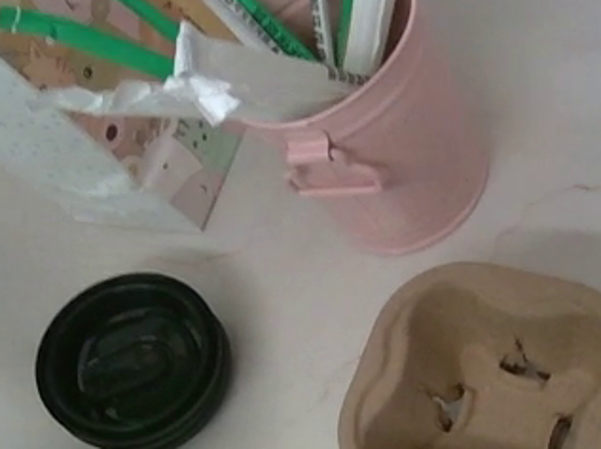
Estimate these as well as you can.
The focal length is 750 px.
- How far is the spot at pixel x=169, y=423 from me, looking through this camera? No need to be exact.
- Approximately 352mm
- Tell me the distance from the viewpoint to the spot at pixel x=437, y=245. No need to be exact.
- Approximately 372mm
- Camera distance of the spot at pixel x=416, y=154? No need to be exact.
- Approximately 323mm
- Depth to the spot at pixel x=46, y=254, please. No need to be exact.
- Approximately 511mm
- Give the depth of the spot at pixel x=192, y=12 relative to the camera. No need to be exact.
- Approximately 324mm
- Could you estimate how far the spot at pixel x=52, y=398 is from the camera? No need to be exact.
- Approximately 366mm
